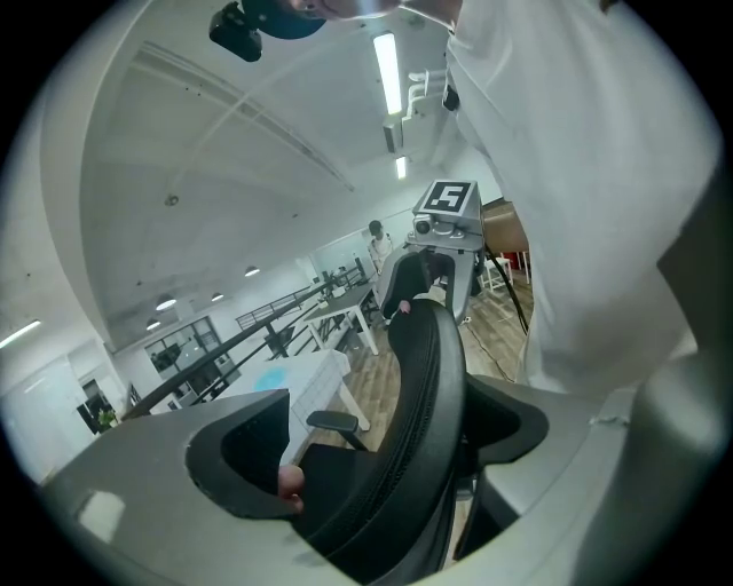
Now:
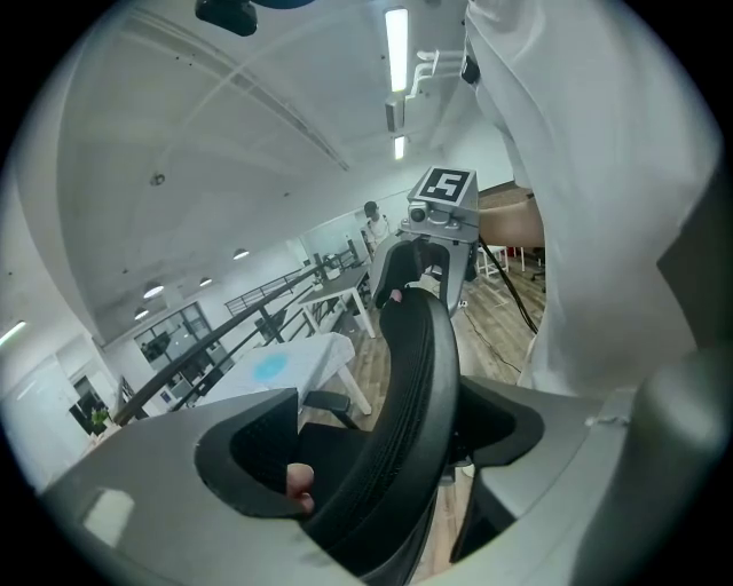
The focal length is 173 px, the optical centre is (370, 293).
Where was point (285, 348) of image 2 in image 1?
[289, 362]
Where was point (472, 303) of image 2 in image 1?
[476, 319]
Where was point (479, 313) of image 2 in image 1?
[482, 328]
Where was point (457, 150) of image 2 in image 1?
[457, 165]
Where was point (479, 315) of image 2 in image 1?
[482, 331]
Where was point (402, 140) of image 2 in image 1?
[403, 160]
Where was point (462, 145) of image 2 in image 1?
[461, 161]
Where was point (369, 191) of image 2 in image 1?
[373, 211]
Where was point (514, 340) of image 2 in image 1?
[517, 355]
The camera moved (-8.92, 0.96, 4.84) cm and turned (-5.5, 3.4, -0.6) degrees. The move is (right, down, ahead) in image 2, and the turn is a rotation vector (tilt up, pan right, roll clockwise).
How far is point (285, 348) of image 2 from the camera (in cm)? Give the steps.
In image 1: (289, 362)
Lens distortion: too large to triangulate
Depth by eye ≈ 97.0 cm
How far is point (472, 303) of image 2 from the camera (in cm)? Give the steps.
In image 1: (476, 319)
Lens distortion: too large to triangulate
Depth by eye ≈ 196.5 cm
